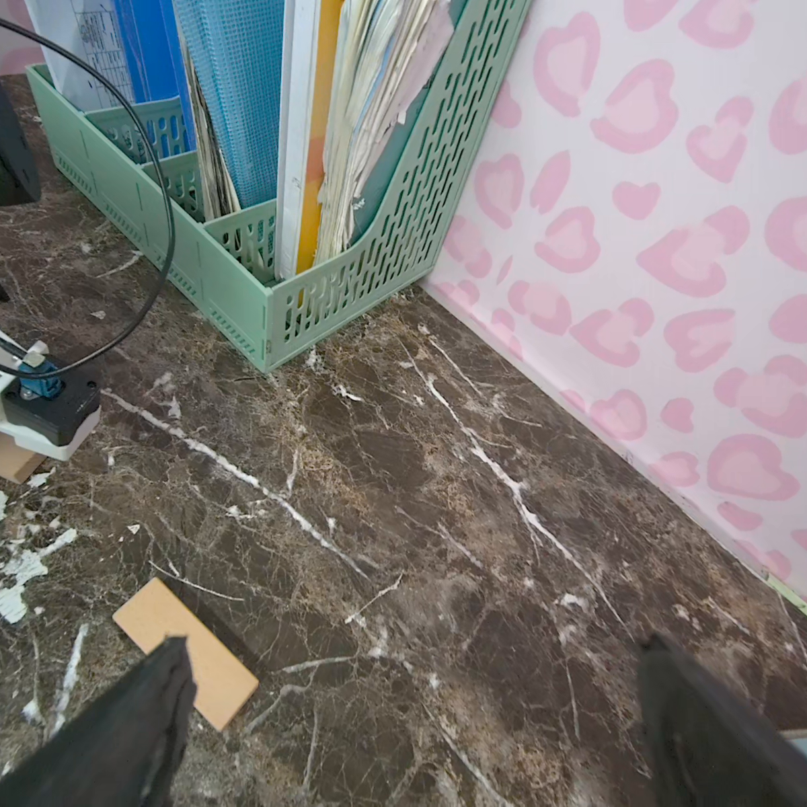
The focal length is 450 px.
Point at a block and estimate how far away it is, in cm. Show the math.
Pixel: (155, 617)
Edge pixels: (131, 597), (240, 707)
Size in pixels = sqrt((240 - 131)^2 + (707 - 597)^2) = 155 px
True size ≈ 8.9 cm
Distance = focal length * true size / size in pixels = 450 * 8.9 / 155 = 25.8 cm
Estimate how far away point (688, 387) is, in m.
0.43
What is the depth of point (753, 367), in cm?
39.1
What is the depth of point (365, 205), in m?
0.38
